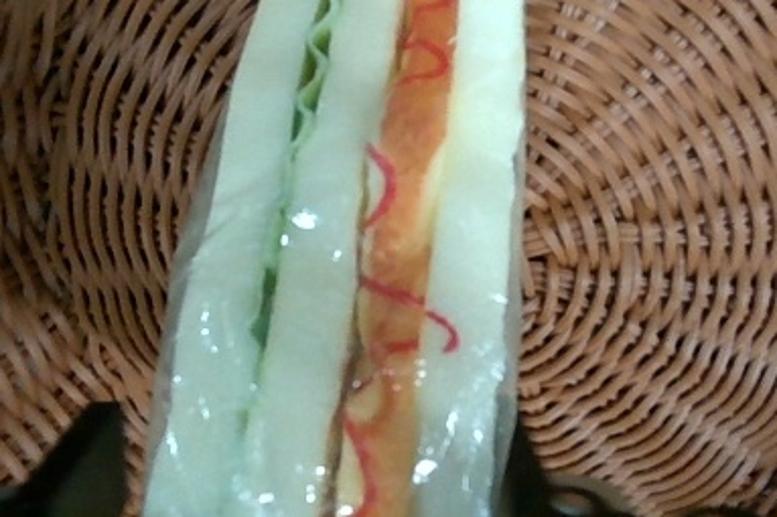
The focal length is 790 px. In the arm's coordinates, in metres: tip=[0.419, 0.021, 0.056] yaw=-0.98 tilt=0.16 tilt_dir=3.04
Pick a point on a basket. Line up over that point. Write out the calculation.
Basket: at (721, 86)
Spot straight below the gripper: (371, 328)
Offset right in the picture: about 0.081 m
Offset up in the picture: about 0.066 m
Picture right, in the arm's axes = (cos(yaw), sin(yaw)) = (cos(-0.98), sin(-0.98)) = (0.557, -0.830)
Picture up, in the arm's axes = (-sin(yaw), cos(yaw)) = (0.830, 0.557)
Move = offset right * picture right + offset up * picture up = 0.081 * (0.557, -0.830) + 0.066 * (0.830, 0.557) = (0.100, -0.030) m
New position = tip + move = (0.419, 0.021) + (0.100, -0.030) = (0.519, -0.009) m
Length of the move = sqrt(0.100^2 + (-0.030)^2) = 0.104 m
Lined up to begin with (within 0.02 m)? 0.104 >= 0.02, so no
